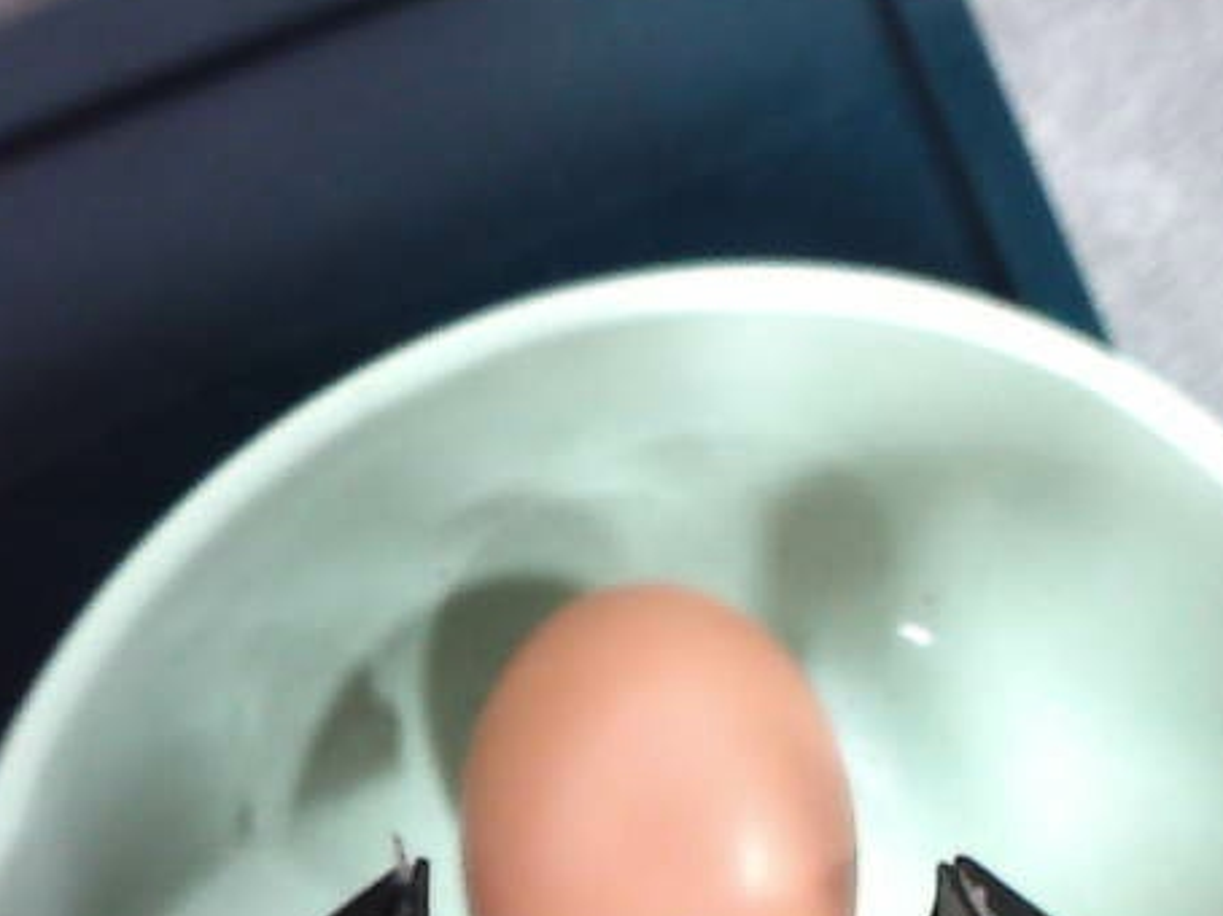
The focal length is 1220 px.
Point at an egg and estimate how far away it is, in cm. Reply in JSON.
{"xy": [655, 801], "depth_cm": 12.3}
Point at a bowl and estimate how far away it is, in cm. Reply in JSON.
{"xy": [1105, 674], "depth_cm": 13.7}
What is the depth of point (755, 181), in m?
0.161
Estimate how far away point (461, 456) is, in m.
0.118
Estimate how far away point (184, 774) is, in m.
0.121
